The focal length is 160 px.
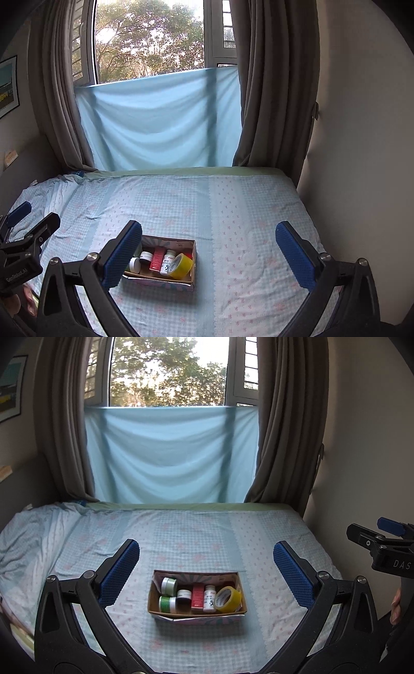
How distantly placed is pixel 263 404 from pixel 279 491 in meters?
0.606

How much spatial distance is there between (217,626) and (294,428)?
1.087 m

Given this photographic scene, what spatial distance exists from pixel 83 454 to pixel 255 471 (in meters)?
1.238

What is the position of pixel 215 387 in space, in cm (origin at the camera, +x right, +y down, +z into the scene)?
(5.4, -73.4, 89.8)

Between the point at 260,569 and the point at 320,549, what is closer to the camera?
the point at 260,569

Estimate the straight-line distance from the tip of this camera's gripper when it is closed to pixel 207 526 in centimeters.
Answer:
74.5

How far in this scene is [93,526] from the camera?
761 mm

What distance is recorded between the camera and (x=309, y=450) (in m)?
0.905

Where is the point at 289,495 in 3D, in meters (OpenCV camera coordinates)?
(0.623, 0.003, 1.106)

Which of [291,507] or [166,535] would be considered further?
[291,507]

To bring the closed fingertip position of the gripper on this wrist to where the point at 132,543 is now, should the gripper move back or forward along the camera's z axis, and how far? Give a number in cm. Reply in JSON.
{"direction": "back", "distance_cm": 2.5}

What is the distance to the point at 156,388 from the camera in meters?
0.859

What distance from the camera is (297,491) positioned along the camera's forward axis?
107.6cm

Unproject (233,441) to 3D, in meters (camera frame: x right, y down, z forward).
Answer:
(0.182, -0.373, 1.060)

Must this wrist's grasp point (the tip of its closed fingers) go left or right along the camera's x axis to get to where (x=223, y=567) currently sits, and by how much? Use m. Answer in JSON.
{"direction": "right", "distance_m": 0.069}

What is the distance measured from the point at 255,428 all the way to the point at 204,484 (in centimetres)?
56.1

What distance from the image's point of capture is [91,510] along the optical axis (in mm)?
867

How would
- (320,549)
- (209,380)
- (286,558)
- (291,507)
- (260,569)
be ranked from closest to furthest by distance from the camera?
1. (286,558)
2. (260,569)
3. (320,549)
4. (209,380)
5. (291,507)

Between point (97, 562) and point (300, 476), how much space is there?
53.53 inches

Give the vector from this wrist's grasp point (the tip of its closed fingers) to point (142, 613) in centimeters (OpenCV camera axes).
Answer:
(-23.8, 39.6, 29.6)

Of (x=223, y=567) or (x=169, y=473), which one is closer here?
(x=223, y=567)

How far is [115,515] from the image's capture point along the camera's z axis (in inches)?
34.30

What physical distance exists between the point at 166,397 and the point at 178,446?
1.202ft

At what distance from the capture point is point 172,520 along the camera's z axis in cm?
88.0

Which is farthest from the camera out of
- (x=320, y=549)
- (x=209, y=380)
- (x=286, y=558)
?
(x=209, y=380)

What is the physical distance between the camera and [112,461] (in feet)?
3.410

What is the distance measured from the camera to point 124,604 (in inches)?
17.32
